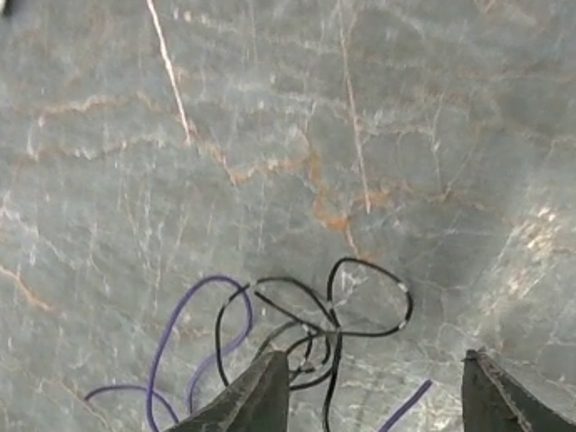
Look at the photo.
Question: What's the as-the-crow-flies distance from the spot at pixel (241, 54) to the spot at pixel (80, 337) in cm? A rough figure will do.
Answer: Measured point to point, the spot at pixel (241, 54) and the spot at pixel (80, 337) are 15 centimeters apart.

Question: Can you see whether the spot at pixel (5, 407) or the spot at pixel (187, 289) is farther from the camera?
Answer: In this photo, of the spot at pixel (5, 407) and the spot at pixel (187, 289), the more distant one is the spot at pixel (5, 407).

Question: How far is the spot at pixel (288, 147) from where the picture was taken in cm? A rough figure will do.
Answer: Looking through the camera, the spot at pixel (288, 147) is about 24 centimeters away.

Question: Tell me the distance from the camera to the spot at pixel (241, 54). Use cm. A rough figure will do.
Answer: The z-distance from the camera to the spot at pixel (241, 54) is 26 centimeters.

